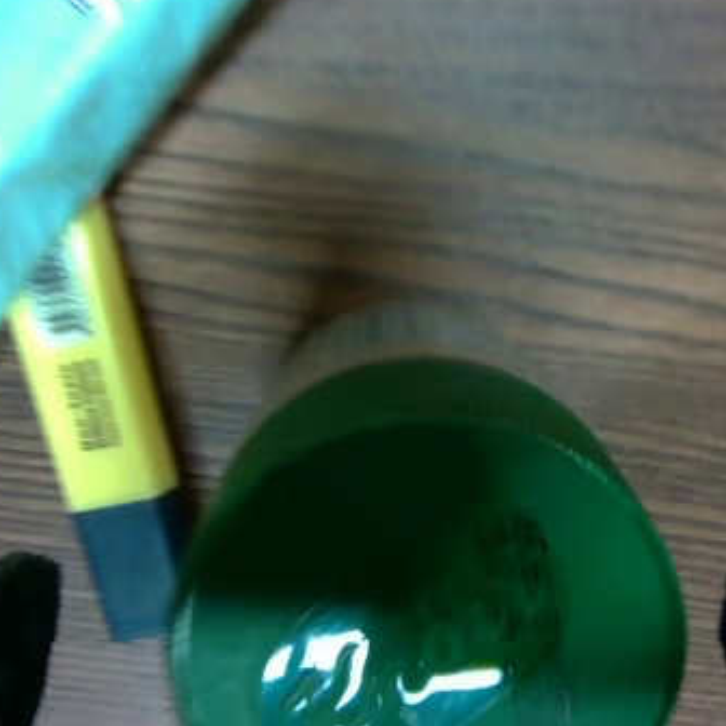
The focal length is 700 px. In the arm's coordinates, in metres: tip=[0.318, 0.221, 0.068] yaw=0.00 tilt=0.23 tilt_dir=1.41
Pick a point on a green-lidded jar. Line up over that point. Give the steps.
Green-lidded jar: pixel (431, 584)
Going straight down, the gripper lands at: (392, 593)
Offset right in the image: about 0.004 m
Offset up in the image: about 0.011 m
Image right, in the arm's axes = (cos(yaw), sin(yaw)) = (cos(0.00), sin(0.00)) = (1.000, 0.000)
Image up, in the arm's axes = (-sin(yaw), cos(yaw)) = (0.000, 1.000)
Move = offset right * image right + offset up * image up = 0.004 * (1.000, 0.000) + 0.011 * (0.000, 1.000) = (0.004, 0.011) m
New position = tip + move = (0.318, 0.221) + (0.004, 0.011) = (0.322, 0.232) m
Length of the move = sqrt(0.004^2 + 0.011^2) = 0.012 m
Lined up already (within 0.02 m)? 0.012 < 0.02, so yes
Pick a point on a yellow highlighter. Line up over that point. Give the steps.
Yellow highlighter: pixel (76, 329)
Going straight down, the gripper lands at: (392, 593)
Offset right in the image: about -0.064 m
Offset up in the image: about 0.025 m
Image right, in the arm's axes = (cos(yaw), sin(yaw)) = (cos(0.00), sin(0.00)) = (1.000, 0.000)
Image up, in the arm's axes = (-sin(yaw), cos(yaw)) = (0.000, 1.000)
Move = offset right * image right + offset up * image up = -0.064 * (1.000, 0.000) + 0.025 * (0.000, 1.000) = (-0.064, 0.025) m
New position = tip + move = (0.318, 0.221) + (-0.064, 0.025) = (0.254, 0.246) m
Length of the move = sqrt((-0.064)^2 + 0.025^2) = 0.069 m
Lined up already (within 0.02 m)? 0.069 >= 0.02, so no
